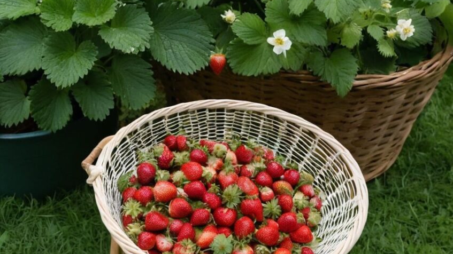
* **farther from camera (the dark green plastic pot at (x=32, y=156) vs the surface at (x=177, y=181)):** the dark green plastic pot at (x=32, y=156)
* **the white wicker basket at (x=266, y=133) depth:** 1.31 m
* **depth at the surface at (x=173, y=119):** 1.29 m
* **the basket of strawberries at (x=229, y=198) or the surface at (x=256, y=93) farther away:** the surface at (x=256, y=93)
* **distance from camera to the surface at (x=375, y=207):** 1.54 m
